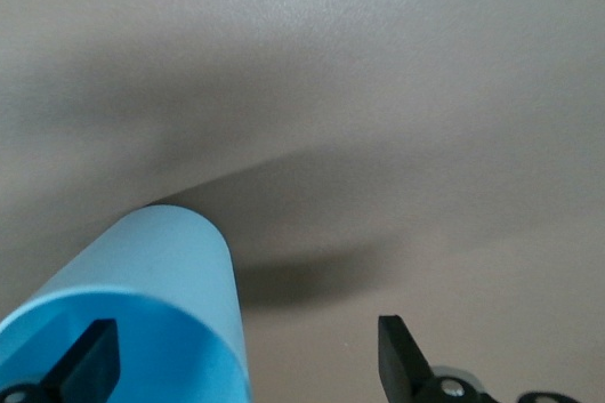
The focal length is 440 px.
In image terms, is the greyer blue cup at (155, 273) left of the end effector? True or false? true
